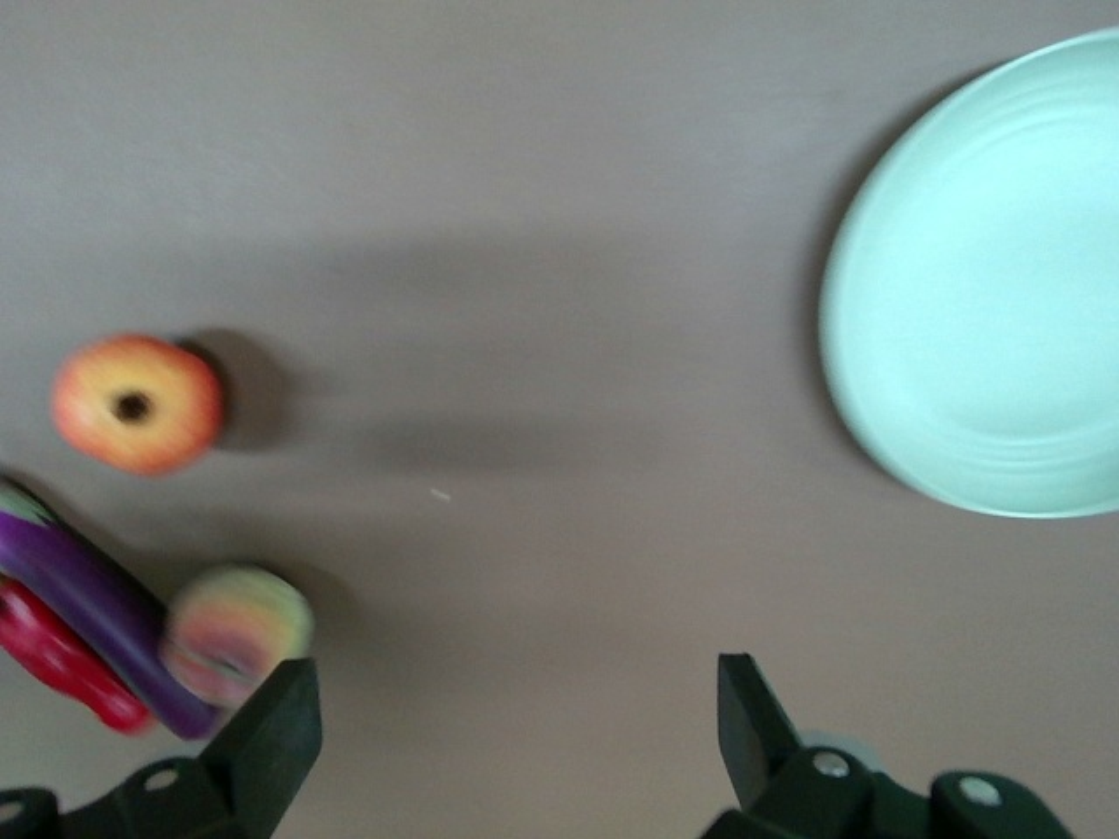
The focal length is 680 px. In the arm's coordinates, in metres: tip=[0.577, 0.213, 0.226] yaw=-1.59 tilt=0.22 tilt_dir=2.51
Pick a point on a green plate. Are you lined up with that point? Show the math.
Green plate: at (969, 305)
Going straight down, the gripper lands at: (593, 408)
Gap right in the picture ≈ 0.192 m
Gap up in the picture ≈ 0.060 m
Picture right, in the arm's axes = (cos(yaw), sin(yaw)) = (cos(-1.59), sin(-1.59)) = (-0.019, -1.000)
Picture up, in the arm's axes = (-sin(yaw), cos(yaw)) = (1.000, -0.019)
Move = gap right * picture right + gap up * picture up = 0.192 * (-0.019, -1.000) + 0.060 * (1.000, -0.019) = (0.056, -0.193) m
New position = tip + move = (0.577, 0.213) + (0.056, -0.193) = (0.633, 0.020) m
Distance to move = sqrt(0.056^2 + (-0.193)^2) = 0.201 m
Lined up (within 0.02 m)? 0.201 >= 0.02, so no
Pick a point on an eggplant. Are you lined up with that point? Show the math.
Eggplant: at (91, 593)
Going straight down, the gripper lands at: (593, 408)
Gap right in the picture ≈ -0.306 m
Gap up in the picture ≈ -0.113 m
Picture right, in the arm's axes = (cos(yaw), sin(yaw)) = (cos(-1.59), sin(-1.59)) = (-0.019, -1.000)
Picture up, in the arm's axes = (-sin(yaw), cos(yaw)) = (1.000, -0.019)
Move = gap right * picture right + gap up * picture up = -0.306 * (-0.019, -1.000) + (-0.113) * (1.000, -0.019) = (-0.107, 0.308) m
New position = tip + move = (0.577, 0.213) + (-0.107, 0.308) = (0.470, 0.521) m
Distance to move = sqrt((-0.107)^2 + 0.308^2) = 0.326 m
Lined up (within 0.02 m)? 0.326 >= 0.02, so no
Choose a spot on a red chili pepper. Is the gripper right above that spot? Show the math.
Red chili pepper: at (41, 642)
Going straight down, the gripper lands at: (593, 408)
Gap right in the picture ≈ -0.335 m
Gap up in the picture ≈ -0.140 m
Picture right, in the arm's axes = (cos(yaw), sin(yaw)) = (cos(-1.59), sin(-1.59)) = (-0.019, -1.000)
Picture up, in the arm's axes = (-sin(yaw), cos(yaw)) = (1.000, -0.019)
Move = gap right * picture right + gap up * picture up = -0.335 * (-0.019, -1.000) + (-0.140) * (1.000, -0.019) = (-0.134, 0.338) m
New position = tip + move = (0.577, 0.213) + (-0.134, 0.338) = (0.443, 0.551) m
Distance to move = sqrt((-0.134)^2 + 0.338^2) = 0.364 m
Lined up (within 0.02 m)? 0.364 >= 0.02, so no
